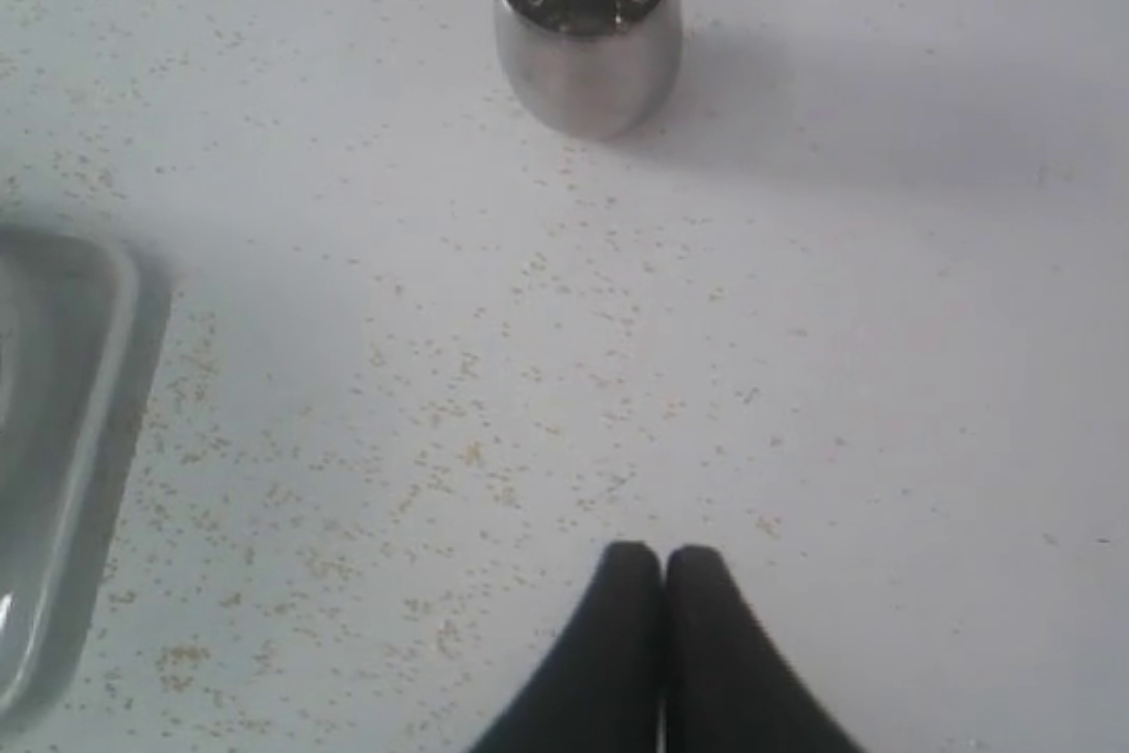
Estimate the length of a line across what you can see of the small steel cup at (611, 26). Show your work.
Physical size ≈ 7.7 cm
Edge pixels: (495, 26), (682, 26)
Size in pixels = 682 − 495 = 187 px
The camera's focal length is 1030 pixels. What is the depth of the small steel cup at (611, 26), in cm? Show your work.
Depth = focal length × physical size ÷ size in pixels = 1030 × 7.7 ÷ 187 = 42.4 cm
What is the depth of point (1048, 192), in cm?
46.8
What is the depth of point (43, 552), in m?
0.389
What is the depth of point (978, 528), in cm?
41.2
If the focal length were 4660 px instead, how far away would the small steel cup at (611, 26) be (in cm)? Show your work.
Depth = focal length × physical size ÷ size in pixels = 4660 × 7.7 ÷ 187 = 191.9 cm
